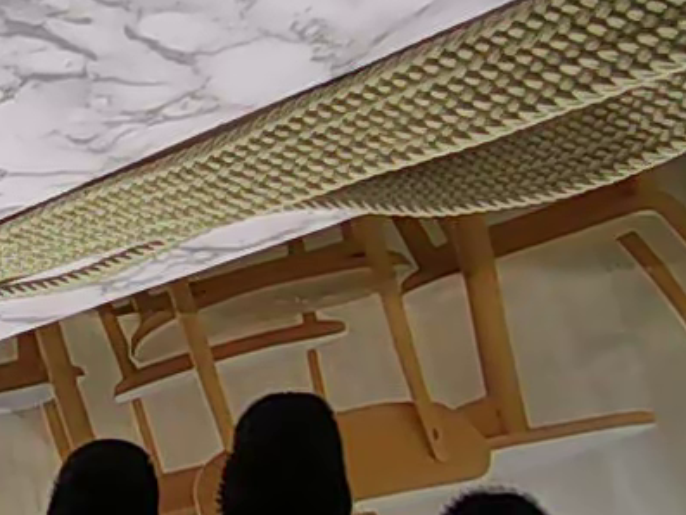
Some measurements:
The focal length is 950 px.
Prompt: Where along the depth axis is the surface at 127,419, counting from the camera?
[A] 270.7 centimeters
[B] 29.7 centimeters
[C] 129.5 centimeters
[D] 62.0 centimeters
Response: [D]

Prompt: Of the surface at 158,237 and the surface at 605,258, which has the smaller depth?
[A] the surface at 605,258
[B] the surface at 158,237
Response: [B]

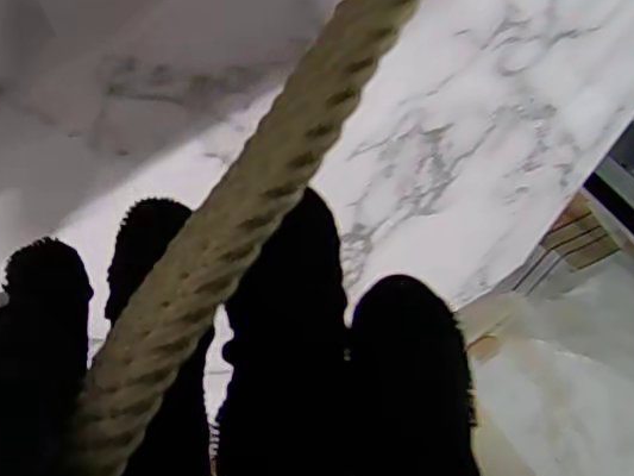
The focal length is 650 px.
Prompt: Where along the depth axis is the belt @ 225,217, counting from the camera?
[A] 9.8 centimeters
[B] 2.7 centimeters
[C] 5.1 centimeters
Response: [A]

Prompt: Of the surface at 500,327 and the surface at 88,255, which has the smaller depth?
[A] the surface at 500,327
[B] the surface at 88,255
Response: [B]

